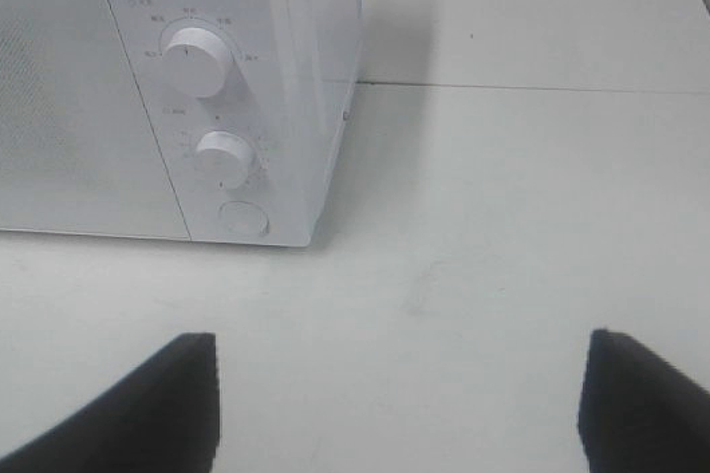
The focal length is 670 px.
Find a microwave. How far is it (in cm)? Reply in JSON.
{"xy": [164, 58], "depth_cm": 37.9}
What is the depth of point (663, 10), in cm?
78.1
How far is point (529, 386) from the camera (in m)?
0.437
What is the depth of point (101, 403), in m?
0.091
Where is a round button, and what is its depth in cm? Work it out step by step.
Location: (197, 58)
Edge pixels: (182, 92), (211, 33)
Apparent span = √((211 - 182)² + (92 - 33)²) = 66 px
Physical span ≈ 3.9 cm
Distance from the camera = focal length · physical span / apparent span = 670 · 3.9 / 66 = 39.6 cm
